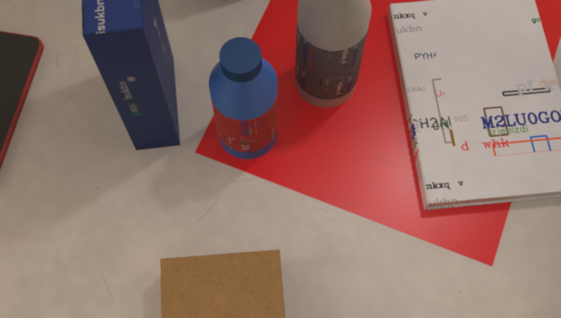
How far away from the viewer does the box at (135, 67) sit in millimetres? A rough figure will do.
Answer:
The box at (135, 67) sits about 488 mm away.
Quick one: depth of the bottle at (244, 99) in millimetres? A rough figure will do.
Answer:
Roughly 520 mm from the viewpoint.
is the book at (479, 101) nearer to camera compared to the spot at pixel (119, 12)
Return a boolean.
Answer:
False
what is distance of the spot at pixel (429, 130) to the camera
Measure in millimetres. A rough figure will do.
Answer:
Estimated at 603 mm.
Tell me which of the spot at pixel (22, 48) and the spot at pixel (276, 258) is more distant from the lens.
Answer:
The spot at pixel (22, 48), it's more distant.
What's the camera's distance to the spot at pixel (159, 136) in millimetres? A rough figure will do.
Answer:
The depth is 592 mm.
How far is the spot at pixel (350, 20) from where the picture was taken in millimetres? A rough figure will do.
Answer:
Depth: 519 mm.
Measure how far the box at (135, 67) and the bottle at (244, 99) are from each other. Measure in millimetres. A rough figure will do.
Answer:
Somewhere around 83 mm.
